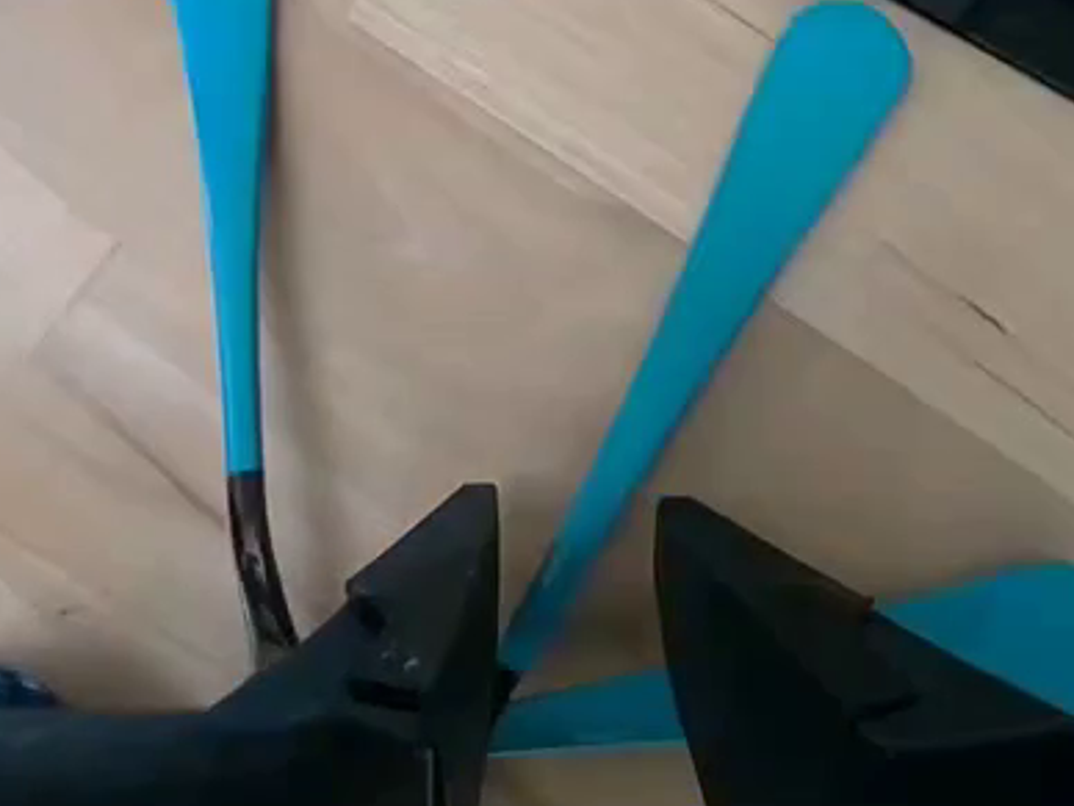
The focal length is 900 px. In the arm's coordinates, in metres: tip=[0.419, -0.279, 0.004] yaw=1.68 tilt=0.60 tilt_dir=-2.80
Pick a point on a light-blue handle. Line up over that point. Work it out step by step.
Light-blue handle: pixel (831, 84)
Spot straight below the gripper: (599, 536)
Offset right in the picture: about 0.031 m
Offset up in the picture: about 0.056 m
Picture right, in the arm's axes = (cos(yaw), sin(yaw)) = (cos(1.68), sin(1.68)) = (-0.109, 0.994)
Picture up, in the arm's axes = (-sin(yaw), cos(yaw)) = (-0.994, -0.109)
Move = offset right * picture right + offset up * picture up = 0.031 * (-0.109, 0.994) + 0.056 * (-0.994, -0.109) = (-0.059, 0.025) m
Target = tip + move = (0.419, -0.279) + (-0.059, 0.025) = (0.360, -0.254) m
Distance to move = sqrt((-0.059)^2 + 0.025^2) = 0.064 m
Lined up to begin with (within 0.02 m)? 0.064 >= 0.02, so no
